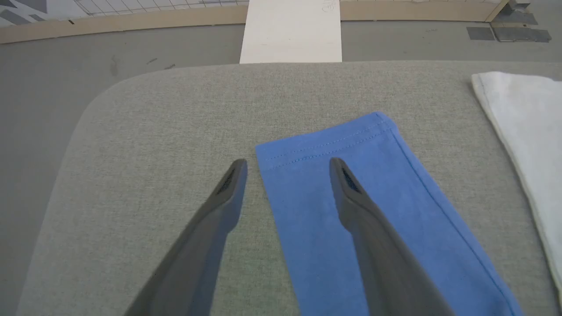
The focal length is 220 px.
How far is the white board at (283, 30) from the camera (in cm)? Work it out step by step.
Real size ≈ 21.8 cm
Edge pixels: (244, 31), (340, 30)
Size in the image = √((340 - 244)² + (31 - 30)²) = 96 px
Depth = focal length × real size / size in the image = 220 × 21.8 / 96 = 50.0 cm
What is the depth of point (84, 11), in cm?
68.2
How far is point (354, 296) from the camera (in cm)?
12.4
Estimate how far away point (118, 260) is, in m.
0.154
